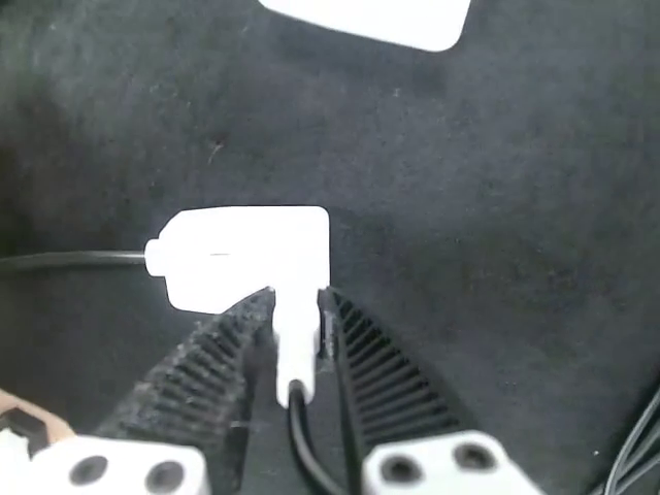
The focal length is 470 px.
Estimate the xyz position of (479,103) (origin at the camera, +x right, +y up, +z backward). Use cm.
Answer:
(4.4, 3.9, -13.4)

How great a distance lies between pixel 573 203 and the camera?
14.3cm

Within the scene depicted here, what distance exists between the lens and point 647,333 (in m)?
0.159

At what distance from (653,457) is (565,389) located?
0.167ft

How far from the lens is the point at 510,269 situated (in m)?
0.152

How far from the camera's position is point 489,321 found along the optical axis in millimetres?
160

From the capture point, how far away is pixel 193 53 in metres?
0.132

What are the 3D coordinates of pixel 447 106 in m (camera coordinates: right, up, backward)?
(0.035, 0.039, -0.135)

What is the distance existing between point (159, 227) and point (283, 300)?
0.054 metres

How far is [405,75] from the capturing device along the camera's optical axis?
0.433 ft

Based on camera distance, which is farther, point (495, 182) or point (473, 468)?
point (495, 182)

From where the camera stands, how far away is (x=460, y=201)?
14.5 cm

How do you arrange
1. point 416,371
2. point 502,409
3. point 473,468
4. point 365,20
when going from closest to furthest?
point 473,468
point 416,371
point 365,20
point 502,409

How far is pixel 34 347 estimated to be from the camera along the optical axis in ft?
0.575

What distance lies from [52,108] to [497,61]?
5.11 inches

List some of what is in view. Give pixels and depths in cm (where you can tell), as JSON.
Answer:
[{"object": "plug", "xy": [296, 345], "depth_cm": 11.9}, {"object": "white socket block", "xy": [242, 259]}]

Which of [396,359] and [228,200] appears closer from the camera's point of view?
[396,359]

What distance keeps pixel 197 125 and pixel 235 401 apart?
8.5 cm
